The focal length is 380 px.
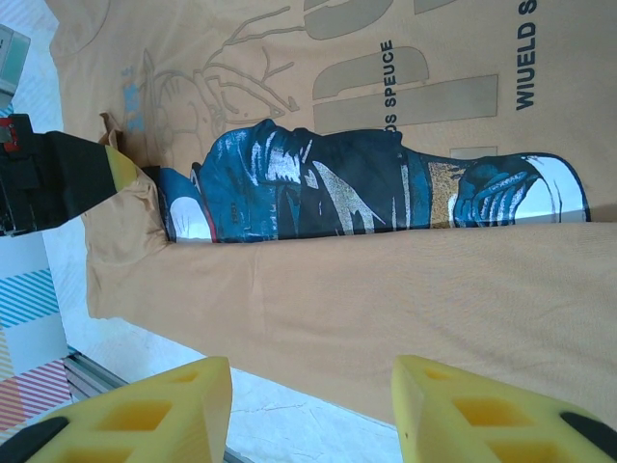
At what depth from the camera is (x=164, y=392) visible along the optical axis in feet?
0.236

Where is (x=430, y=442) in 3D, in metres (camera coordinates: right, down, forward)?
(0.022, 0.036, 0.065)

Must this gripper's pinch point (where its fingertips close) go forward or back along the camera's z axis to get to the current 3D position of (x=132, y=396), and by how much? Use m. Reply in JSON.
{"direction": "back", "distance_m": 0.022}

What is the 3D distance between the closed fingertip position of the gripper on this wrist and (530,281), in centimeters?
12.0

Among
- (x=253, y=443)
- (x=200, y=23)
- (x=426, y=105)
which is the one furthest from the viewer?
(x=253, y=443)

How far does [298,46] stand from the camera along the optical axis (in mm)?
218

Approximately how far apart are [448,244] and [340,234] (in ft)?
0.213

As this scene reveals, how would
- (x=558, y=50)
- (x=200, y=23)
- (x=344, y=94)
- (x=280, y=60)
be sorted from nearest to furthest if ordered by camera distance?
(x=558, y=50) → (x=344, y=94) → (x=280, y=60) → (x=200, y=23)

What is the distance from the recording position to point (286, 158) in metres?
0.241

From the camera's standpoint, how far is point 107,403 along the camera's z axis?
2.69 inches

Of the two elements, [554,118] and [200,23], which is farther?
[200,23]

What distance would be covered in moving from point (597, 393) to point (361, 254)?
12.1 cm

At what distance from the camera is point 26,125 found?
0.729 feet

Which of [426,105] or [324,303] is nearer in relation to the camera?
[426,105]

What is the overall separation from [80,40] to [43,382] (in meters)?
0.617

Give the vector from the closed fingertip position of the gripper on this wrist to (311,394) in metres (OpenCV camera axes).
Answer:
(0.004, 0.080, 0.176)

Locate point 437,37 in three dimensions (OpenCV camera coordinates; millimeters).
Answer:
(60, -88, 168)

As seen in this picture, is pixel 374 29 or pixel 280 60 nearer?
pixel 374 29

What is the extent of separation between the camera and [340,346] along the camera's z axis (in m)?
0.242

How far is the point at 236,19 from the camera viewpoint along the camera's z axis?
0.810 feet

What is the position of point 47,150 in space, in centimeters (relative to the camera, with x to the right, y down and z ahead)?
(-16.6, -5.3, 24.3)

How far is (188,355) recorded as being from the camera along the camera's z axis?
38.0 centimetres

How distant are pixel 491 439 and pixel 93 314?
59.6cm

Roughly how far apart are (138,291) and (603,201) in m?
0.424

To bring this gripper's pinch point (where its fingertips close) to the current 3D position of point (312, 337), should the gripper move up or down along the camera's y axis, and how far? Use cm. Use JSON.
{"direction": "down", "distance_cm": 3.6}

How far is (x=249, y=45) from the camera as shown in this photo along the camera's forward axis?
244 millimetres

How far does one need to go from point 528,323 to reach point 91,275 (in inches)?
20.85
